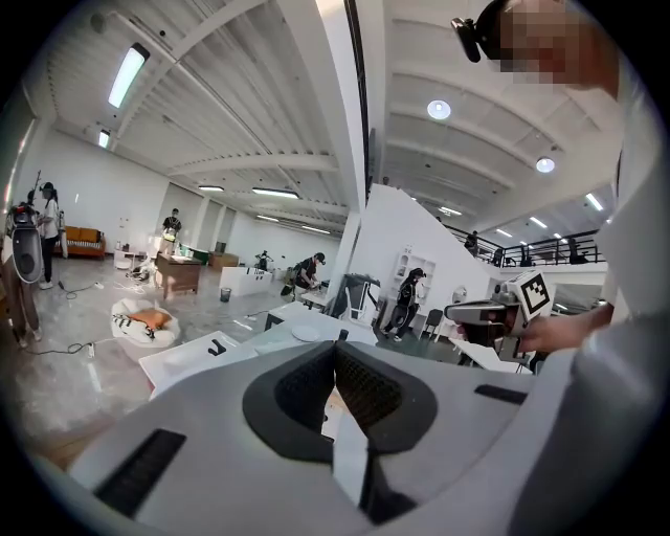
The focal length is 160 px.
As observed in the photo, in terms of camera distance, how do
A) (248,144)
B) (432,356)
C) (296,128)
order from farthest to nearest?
(432,356)
(248,144)
(296,128)

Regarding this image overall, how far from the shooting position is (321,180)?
2788mm

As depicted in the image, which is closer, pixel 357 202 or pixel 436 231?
pixel 357 202

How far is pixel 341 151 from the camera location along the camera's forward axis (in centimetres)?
148.4

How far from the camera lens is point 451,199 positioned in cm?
656.0

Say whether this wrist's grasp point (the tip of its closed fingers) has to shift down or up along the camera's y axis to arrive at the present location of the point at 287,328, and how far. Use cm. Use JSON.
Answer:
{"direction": "down", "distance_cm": 32.2}

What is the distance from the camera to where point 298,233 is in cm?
564.3

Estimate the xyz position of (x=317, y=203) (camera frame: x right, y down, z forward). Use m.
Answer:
(-0.411, -1.621, 3.970)

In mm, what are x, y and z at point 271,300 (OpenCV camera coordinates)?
(-1678, 973, 4075)

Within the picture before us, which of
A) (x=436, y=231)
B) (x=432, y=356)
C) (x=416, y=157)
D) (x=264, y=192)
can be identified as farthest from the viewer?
(x=416, y=157)

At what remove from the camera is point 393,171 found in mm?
6398

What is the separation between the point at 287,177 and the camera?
8.319 ft

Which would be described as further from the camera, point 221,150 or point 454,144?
point 454,144

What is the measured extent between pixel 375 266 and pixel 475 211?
7229mm

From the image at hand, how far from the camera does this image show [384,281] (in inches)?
153.55

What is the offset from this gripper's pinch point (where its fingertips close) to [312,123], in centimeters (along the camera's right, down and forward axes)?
(-24.4, -166.4, 130.8)

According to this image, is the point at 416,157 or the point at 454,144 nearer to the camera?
the point at 454,144

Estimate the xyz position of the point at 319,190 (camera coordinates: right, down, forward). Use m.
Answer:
(-0.295, -1.638, 3.228)

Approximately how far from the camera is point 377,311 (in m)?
3.576

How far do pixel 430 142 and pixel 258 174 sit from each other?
5762 mm

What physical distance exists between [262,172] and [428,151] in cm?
584.7

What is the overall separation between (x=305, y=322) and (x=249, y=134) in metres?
2.245

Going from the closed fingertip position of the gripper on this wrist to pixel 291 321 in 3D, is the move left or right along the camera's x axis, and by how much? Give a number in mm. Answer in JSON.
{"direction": "left", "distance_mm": 283}

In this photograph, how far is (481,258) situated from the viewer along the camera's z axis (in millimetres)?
4909

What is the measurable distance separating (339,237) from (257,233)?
3158 millimetres

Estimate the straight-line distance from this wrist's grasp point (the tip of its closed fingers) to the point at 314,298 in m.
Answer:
2.708

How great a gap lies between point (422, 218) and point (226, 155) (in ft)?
15.823
